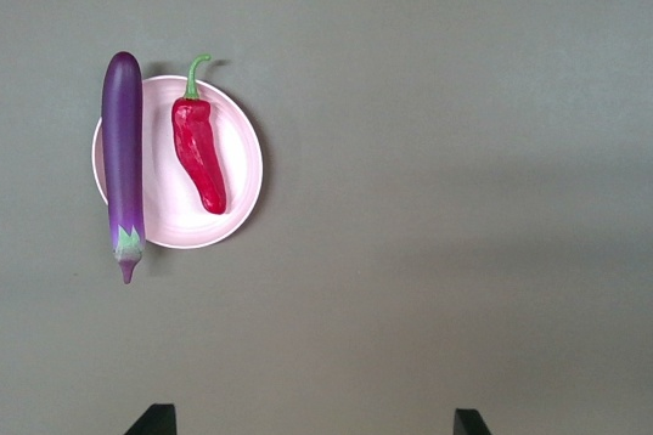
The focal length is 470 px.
Q: hey, quick one: which side does the purple eggplant need to scoot toward to be centred horizontally in the picture?
A: right
Q: Picture-wise, does getting the purple eggplant to the pink plate @ (x=178, y=222) require moving it down or up?
A: down
Q: On the screen, to get to the pink plate @ (x=178, y=222), which vertical direction does the red chili pepper need to take?
A: down
